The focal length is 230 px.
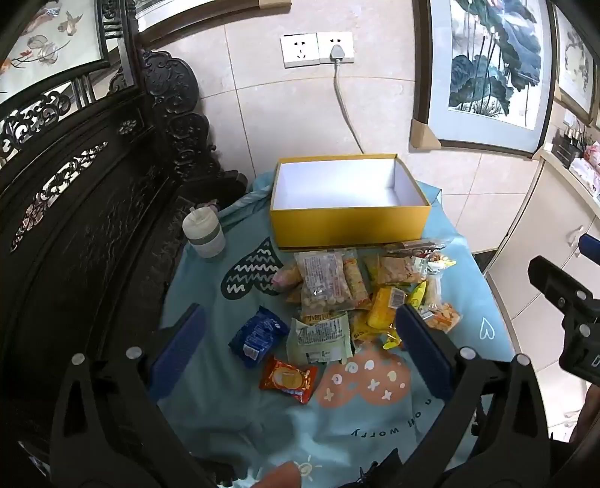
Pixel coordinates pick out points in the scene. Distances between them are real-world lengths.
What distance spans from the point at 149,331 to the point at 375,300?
41.0 cm

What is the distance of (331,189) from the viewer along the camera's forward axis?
65.3 centimetres

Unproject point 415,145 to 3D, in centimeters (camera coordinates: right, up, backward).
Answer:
(33.7, 26.9, -56.8)

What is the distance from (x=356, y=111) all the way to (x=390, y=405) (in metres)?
0.66

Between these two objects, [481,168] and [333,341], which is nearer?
[333,341]

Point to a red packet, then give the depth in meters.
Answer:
(287,379), 0.308 meters

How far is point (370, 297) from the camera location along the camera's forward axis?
391 millimetres

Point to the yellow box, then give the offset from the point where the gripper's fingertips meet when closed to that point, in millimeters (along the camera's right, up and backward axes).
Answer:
(348, 222), offset (97, 68, -314)

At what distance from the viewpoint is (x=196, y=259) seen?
0.52 m

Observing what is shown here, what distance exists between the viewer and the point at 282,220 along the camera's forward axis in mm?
450

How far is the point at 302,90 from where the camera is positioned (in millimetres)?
495

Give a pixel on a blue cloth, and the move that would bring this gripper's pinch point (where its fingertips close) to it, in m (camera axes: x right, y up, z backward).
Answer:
(210, 413), offset (-0.145, -0.252, -0.149)

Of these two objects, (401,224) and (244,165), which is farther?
(244,165)

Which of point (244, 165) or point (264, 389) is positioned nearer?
point (264, 389)

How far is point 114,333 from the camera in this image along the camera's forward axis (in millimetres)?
277

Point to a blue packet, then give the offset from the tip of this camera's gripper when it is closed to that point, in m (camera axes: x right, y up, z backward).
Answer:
(259, 336), offset (-0.064, -0.121, -0.214)

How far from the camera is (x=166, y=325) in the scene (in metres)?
0.38

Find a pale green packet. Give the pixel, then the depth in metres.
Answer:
(321,338), 0.323 metres

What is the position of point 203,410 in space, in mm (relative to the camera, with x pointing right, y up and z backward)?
(-161, -286, -283)

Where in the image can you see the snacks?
[359, 296]

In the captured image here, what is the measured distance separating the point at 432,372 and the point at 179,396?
1.361ft

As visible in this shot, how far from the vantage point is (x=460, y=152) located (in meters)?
0.60

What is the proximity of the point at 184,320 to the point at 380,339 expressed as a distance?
0.36 m
